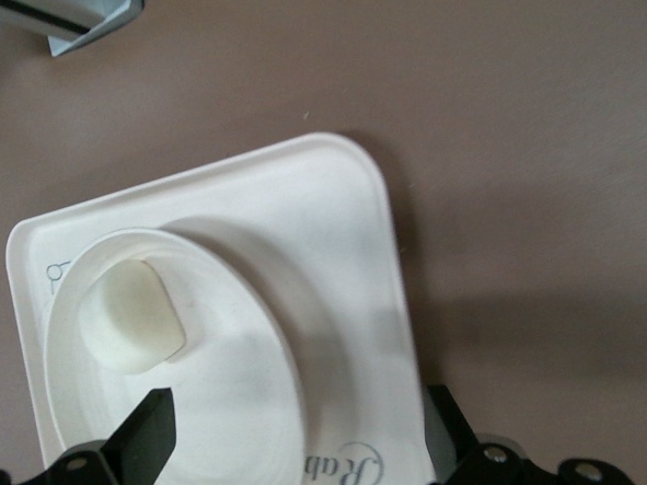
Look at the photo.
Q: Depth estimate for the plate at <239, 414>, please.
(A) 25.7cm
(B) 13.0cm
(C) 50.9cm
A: A
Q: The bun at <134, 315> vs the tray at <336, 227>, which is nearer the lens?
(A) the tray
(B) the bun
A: A
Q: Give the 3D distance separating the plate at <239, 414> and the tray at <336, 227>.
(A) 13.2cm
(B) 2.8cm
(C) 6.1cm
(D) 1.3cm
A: A
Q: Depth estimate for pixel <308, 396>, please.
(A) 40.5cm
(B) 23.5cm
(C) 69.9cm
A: B
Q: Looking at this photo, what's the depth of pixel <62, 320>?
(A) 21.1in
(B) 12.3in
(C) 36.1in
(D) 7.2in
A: B
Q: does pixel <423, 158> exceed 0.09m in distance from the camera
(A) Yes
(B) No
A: A
